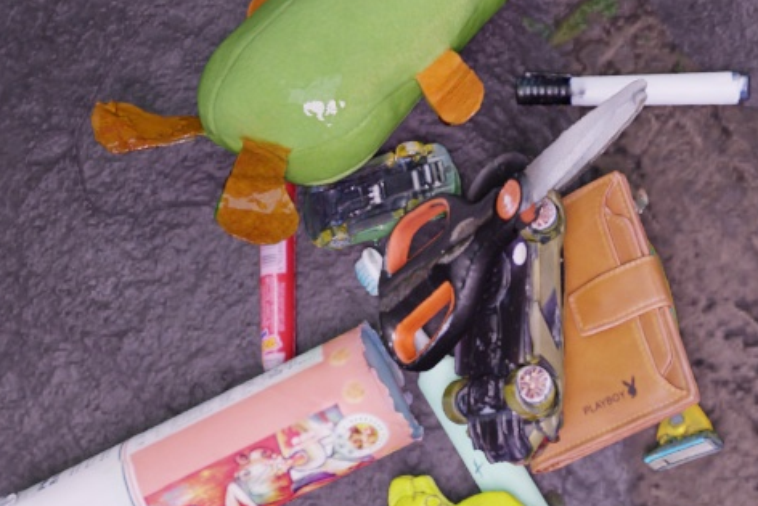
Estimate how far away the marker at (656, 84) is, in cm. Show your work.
Edges: (515, 90), (749, 87)
Real span parallel to the image plane ≈ 13.0 cm
Span in pixels = sqrt((749 - 515)^2 + (90 - 87)^2) = 234 px
Focal length ≈ 1470 px
Distance = focal length * real span / span in pixels = 1470 * 13.0 / 234 = 81.7 cm
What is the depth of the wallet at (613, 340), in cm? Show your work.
Edges: (612, 171), (574, 462)
Real span parallel to the image plane ≈ 15.2 cm
Span in pixels = sqrt((612 - 574)^2 + (462 - 171)^2) = 293 px
Distance = focal length * real span / span in pixels = 1470 * 15.2 / 293 = 76.3 cm
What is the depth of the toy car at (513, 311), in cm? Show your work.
Edges: (505, 154), (503, 463)
Real span parallel to the image plane ≈ 15.5 cm
Span in pixels = sqrt((505 - 503)^2 + (463 - 154)^2) = 309 px
Distance = focal length * real span / span in pixels = 1470 * 15.5 / 309 = 73.7 cm
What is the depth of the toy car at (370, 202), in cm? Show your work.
Edges: (302, 232), (453, 159)
Real span parallel to the image plane ≈ 9.2 cm
Span in pixels = sqrt((453 - 302)^2 + (232 - 159)^2) = 168 px
Distance = focal length * real span / span in pixels = 1470 * 9.2 / 168 = 80.5 cm
